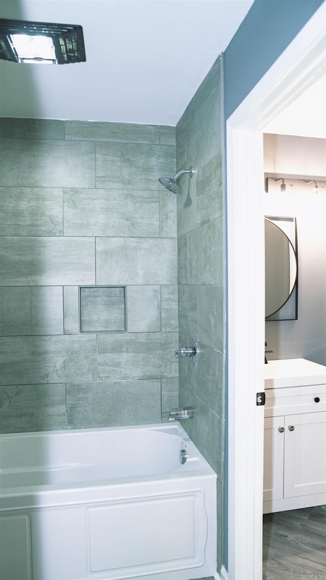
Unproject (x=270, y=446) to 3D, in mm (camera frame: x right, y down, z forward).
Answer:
(647, 946, 2395)

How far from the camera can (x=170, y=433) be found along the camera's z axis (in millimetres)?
2682

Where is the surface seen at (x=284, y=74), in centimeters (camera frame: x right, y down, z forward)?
(40, -71, 131)

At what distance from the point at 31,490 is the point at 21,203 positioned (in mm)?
1728

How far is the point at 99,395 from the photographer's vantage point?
9.00 feet

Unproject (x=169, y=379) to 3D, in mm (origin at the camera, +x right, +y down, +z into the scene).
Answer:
(46, 642, 2848)

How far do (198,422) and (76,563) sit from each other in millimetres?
912

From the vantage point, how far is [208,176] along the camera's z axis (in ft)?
6.80

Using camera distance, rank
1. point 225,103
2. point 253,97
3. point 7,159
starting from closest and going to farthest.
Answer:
1. point 253,97
2. point 225,103
3. point 7,159

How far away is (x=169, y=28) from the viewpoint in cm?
169

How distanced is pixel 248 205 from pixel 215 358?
767 mm

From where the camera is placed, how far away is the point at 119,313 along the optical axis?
2842 millimetres

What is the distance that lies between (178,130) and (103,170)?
59 cm

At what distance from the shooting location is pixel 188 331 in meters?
2.57

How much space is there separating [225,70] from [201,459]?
1.97 m

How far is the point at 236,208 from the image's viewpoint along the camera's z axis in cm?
173

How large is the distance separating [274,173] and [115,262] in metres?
1.31

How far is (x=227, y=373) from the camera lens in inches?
73.4

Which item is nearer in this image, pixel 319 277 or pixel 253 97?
pixel 253 97

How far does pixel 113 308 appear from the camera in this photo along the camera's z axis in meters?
2.83

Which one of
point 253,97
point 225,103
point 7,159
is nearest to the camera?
point 253,97

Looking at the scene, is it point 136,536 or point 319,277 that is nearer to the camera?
point 136,536

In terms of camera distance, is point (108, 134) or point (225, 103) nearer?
point (225, 103)
